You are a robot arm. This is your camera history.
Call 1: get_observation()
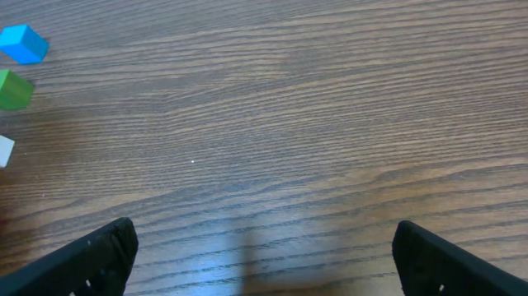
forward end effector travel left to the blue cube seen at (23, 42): 21.6 centimeters.
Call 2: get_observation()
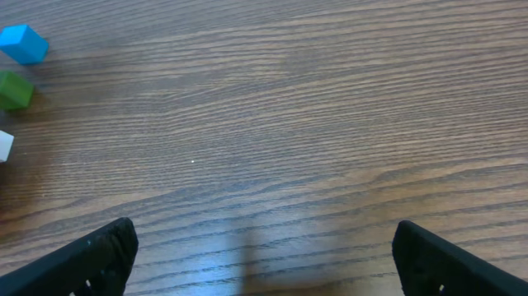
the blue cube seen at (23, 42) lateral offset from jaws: 24.9 centimeters left.
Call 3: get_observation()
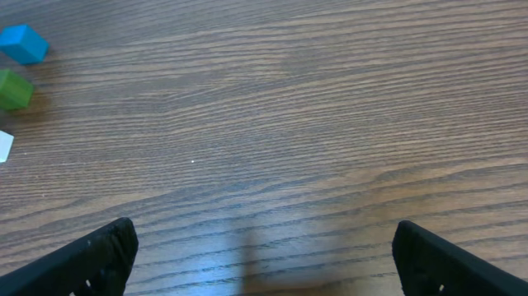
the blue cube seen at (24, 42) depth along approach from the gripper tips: 21.7 centimeters.
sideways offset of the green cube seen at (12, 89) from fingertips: 23.7 centimeters left.
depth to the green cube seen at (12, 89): 25.0 centimeters.
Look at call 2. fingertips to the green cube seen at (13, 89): 29.2 centimeters.
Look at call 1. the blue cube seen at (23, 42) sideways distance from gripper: 24.8 centimeters left.
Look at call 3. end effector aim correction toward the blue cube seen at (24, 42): 24.8 centimeters left, then 4.1 centimeters up.
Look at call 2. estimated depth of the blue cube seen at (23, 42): 27.4 centimeters.
